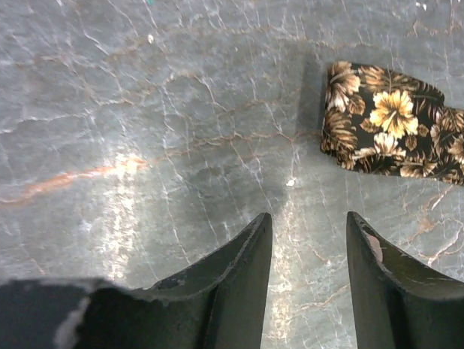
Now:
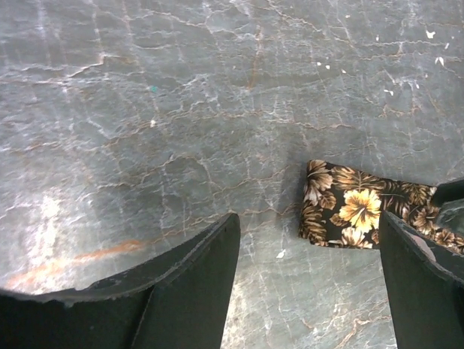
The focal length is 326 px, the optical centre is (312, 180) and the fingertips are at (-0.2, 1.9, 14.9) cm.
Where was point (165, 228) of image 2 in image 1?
[169, 148]
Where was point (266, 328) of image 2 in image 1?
[276, 256]
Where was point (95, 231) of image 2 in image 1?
[101, 147]
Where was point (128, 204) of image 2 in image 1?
[130, 122]
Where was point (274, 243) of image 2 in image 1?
[283, 170]
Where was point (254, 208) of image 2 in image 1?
[262, 132]
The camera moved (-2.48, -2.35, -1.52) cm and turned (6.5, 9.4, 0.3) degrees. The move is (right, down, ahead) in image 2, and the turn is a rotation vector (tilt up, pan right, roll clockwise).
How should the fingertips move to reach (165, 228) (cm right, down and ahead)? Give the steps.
In image 1: (169, 148)
Lens distortion: small
With the camera's turn undone = (169, 148) rotated by (-6.5, -9.4, -0.3) degrees = (100, 185)
Parallax in x = 100 - 165 = -65 px
Pixels from centre = 100 - 312 = -212 px
Depth = (focal length * move right - pixels from centre * move ahead) / parallax = (326 * (-2.48) - (-212) * (-1.52)) / (-65) = (-808.48 - 322.24) / (-65) = -1130.72 / (-65) = 17.4 cm
Right of the camera = (x - centre x) * depth / focal length = (165 - 312) * 17.4 / 326 = -7.8 cm
Down from the camera = (y - centre y) * depth / focal length = (228 - 180) * 17.4 / 326 = 2.6 cm
From the fingertips = (right, down, depth) - fingertips = (-7.8, 2.6, 17.4) - (-0.2, 1.9, 14.9) = (-7.6, 0.7, 2.5) cm
Would closing now pinch that exact spot? no
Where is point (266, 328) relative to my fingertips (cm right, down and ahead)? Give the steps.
In image 1: (276, 256)
Lens distortion: small
With the camera's turn undone = (276, 256) rotated by (-6.5, -9.4, -0.3) degrees = (219, 300)
Parallax in x = 219 - 266 = -47 px
Pixels from centre = 219 - 312 = -93 px
Depth = (focal length * move right - pixels from centre * move ahead) / parallax = (326 * (-2.48) - (-93) * (-1.52)) / (-47) = (-808.48 - 141.36) / (-47) = -949.84 / (-47) = 20.2 cm
Right of the camera = (x - centre x) * depth / focal length = (266 - 312) * 20.2 / 326 = -2.9 cm
Down from the camera = (y - centre y) * depth / focal length = (328 - 180) * 20.2 / 326 = 9.2 cm
From the fingertips = (right, down, depth) - fingertips = (-2.9, 9.2, 20.2) - (-0.2, 1.9, 14.9) = (-2.7, 7.3, 5.3) cm
Would closing now pinch that exact spot? no
